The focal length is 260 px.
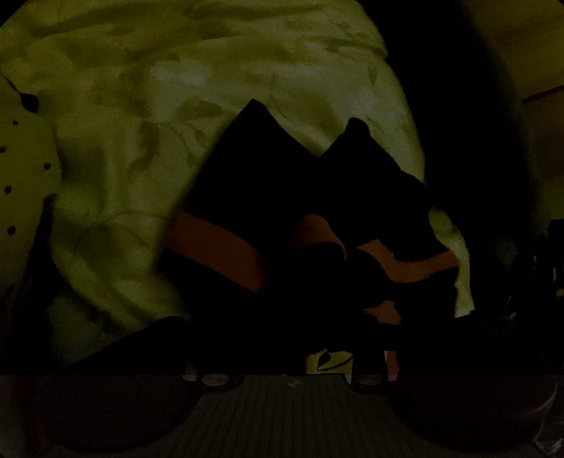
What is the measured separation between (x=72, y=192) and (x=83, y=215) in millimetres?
15

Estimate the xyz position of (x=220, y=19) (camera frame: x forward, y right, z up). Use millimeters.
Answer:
(150, -56, 175)

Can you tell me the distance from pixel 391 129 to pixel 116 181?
0.246 m

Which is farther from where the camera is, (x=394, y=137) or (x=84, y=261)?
(x=394, y=137)

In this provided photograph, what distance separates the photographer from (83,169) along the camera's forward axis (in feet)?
0.344

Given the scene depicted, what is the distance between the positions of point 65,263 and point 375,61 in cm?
32.4

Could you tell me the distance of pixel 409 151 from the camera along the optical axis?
27.4 cm

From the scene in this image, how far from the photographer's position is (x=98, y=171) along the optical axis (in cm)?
11.0

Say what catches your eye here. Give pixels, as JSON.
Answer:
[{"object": "pale leaf-print bedsheet", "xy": [141, 140]}, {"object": "pale polka-dot fabric", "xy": [21, 165]}, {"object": "black garment", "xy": [282, 183]}]

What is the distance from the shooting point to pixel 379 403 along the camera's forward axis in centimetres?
5.1

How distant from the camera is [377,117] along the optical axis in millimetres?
219

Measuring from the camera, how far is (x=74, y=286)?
101 millimetres

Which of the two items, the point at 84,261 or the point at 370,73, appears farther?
the point at 370,73

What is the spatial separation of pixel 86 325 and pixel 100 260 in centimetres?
4.0

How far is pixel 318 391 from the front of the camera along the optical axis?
0.189ft

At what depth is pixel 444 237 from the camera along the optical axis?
1.160ft

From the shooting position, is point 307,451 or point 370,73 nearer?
point 307,451

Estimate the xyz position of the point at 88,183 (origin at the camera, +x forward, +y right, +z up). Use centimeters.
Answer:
(10.7, -10.7, 2.9)
